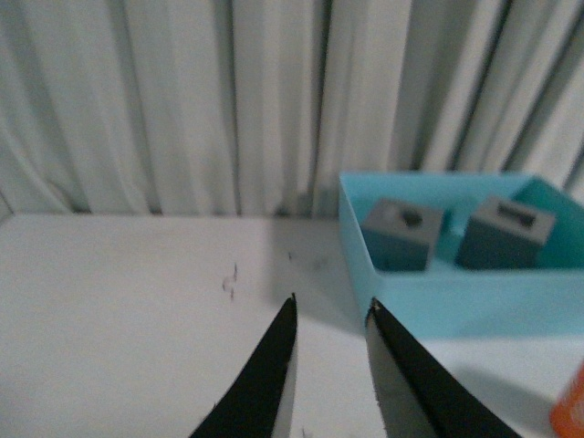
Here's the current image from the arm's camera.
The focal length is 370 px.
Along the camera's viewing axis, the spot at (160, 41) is 44.4 cm out.
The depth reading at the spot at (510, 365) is 38.7 cm.
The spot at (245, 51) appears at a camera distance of 45.3 cm.
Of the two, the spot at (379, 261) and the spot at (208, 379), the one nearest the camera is the spot at (208, 379).
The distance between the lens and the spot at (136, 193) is 58.7 cm.
